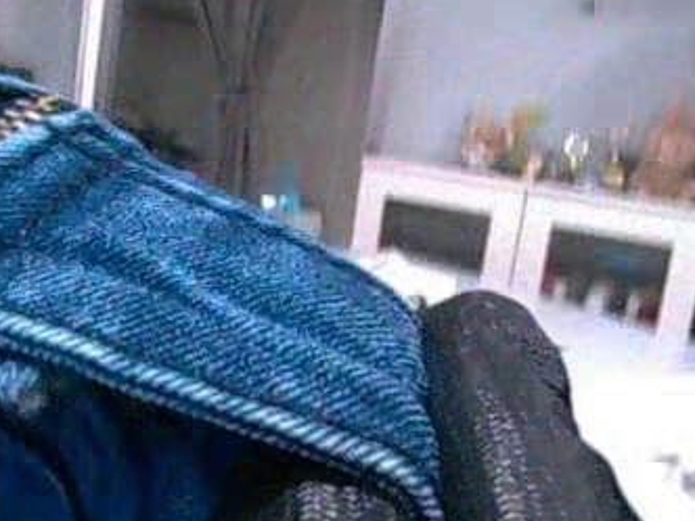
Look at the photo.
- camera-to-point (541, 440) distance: 6.6 cm
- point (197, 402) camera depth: 6.6 cm
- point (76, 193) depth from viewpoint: 8.2 cm
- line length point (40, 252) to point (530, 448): 4.5 cm
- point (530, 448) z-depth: 6.4 cm
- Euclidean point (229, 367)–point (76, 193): 2.7 cm
